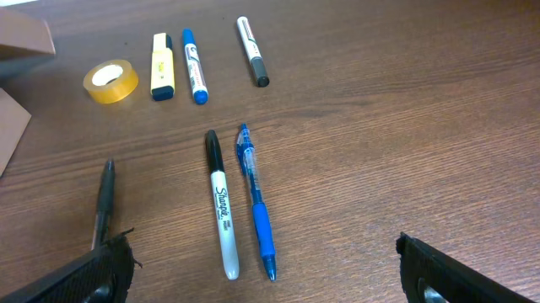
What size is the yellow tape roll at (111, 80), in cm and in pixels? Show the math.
True size ≈ 5.3 cm
Edges: (91, 94), (132, 67)
Size in the image = √((132 − 91)² + (94 − 67)²) = 49 px
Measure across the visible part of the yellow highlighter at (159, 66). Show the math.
True size ≈ 2.5 cm
Edges: (152, 66), (173, 66)
Size in the image = 173 − 152 = 21 px
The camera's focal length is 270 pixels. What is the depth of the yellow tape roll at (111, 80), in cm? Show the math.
Depth = focal length × true size ÷ size in the image = 270 × 5.3 ÷ 49 = 29.2 cm
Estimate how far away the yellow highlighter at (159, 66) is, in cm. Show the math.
Depth = focal length × true size ÷ size in the image = 270 × 2.5 ÷ 21 = 32.1 cm
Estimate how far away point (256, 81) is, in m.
0.303
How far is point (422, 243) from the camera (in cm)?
8.4
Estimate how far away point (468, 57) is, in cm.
31.8
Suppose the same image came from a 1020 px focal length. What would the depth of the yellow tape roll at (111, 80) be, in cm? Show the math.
Depth = focal length × true size ÷ size in the image = 1020 × 5.3 ÷ 49 = 110.3 cm
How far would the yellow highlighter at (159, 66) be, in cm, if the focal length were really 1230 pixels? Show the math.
Depth = focal length × true size ÷ size in the image = 1230 × 2.5 ÷ 21 = 146.4 cm
